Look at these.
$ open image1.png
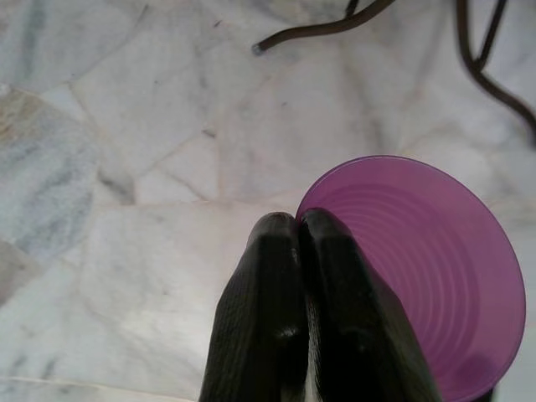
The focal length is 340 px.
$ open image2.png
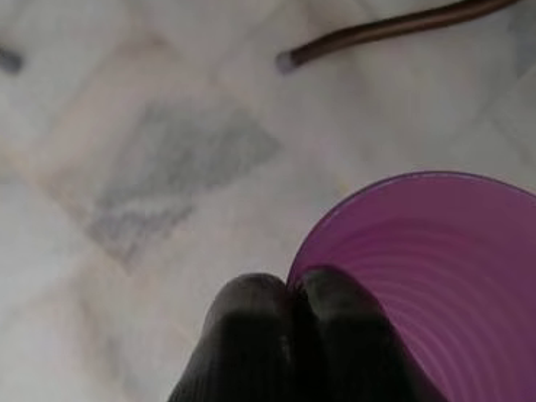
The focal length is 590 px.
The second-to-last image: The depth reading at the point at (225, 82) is 81.7 cm.
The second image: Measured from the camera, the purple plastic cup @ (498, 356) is 13.8 cm away.
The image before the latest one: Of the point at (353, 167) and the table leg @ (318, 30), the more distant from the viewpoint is the table leg @ (318, 30).
